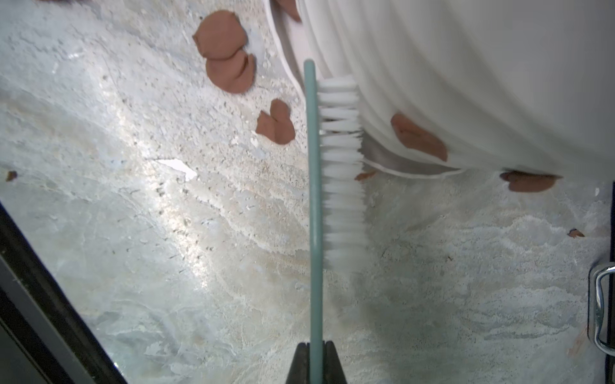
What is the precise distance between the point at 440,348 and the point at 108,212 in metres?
0.308

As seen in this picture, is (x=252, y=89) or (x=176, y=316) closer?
(x=252, y=89)

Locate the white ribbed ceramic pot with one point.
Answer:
(466, 67)

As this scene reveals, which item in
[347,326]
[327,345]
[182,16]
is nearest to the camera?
[327,345]

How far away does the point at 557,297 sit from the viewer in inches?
9.26

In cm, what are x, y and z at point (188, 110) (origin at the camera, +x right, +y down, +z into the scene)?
(-6.7, -4.1, 11.9)

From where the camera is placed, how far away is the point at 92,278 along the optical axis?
129 mm

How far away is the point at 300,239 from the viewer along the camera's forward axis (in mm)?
157

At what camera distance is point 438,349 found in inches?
8.84

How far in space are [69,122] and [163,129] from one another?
1.63 inches

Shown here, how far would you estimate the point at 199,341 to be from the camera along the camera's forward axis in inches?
6.22

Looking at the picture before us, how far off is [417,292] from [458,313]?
0.204 feet

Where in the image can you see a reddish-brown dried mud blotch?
[417,136]

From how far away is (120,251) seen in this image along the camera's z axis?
0.422 ft

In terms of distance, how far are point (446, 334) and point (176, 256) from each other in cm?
26.3

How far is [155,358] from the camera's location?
0.498 feet

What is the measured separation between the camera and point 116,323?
13.9 cm

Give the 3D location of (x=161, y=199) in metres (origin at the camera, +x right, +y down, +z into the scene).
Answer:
(-0.086, 0.005, 0.127)

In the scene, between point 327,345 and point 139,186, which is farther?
point 139,186
